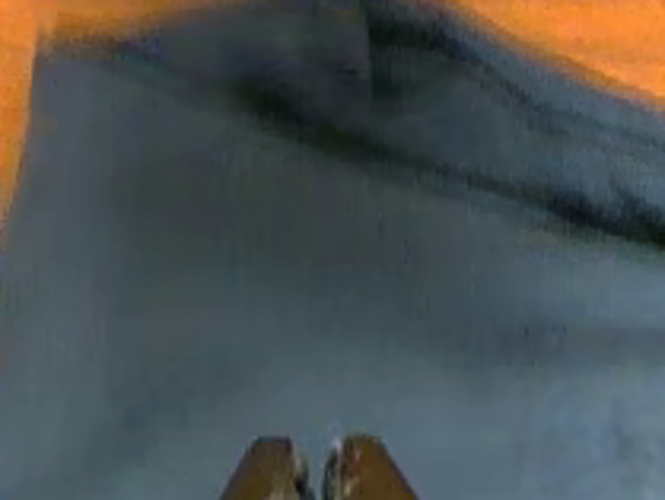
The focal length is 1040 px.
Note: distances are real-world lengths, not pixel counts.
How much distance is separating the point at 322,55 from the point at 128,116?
0.052 meters

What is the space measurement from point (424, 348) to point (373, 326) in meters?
0.013

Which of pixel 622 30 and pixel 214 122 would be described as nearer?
pixel 214 122

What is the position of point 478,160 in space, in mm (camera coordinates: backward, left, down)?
(-267, -38, -23)

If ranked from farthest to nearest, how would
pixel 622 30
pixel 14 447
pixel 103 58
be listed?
1. pixel 622 30
2. pixel 103 58
3. pixel 14 447

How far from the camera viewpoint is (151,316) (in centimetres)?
24.6

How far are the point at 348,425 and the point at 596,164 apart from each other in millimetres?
94

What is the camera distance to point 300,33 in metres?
0.266

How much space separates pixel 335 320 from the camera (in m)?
0.252

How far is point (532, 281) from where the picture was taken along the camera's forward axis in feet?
0.859

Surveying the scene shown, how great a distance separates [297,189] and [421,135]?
1.41 inches

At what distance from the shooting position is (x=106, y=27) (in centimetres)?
25.9

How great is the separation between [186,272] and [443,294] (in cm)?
6.3

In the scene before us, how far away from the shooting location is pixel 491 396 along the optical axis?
0.255 m

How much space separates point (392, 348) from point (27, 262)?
0.089 meters

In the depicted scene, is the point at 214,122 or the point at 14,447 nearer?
the point at 14,447

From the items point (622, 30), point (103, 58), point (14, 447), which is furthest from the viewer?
point (622, 30)

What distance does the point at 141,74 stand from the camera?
0.844 ft

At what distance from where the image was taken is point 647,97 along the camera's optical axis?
0.910 feet

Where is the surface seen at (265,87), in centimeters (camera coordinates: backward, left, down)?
(-26.2, 1.7, -4.2)

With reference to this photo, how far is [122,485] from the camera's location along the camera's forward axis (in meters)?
0.238

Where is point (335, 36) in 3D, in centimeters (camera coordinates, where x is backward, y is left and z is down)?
(-26.7, -0.1, -5.6)
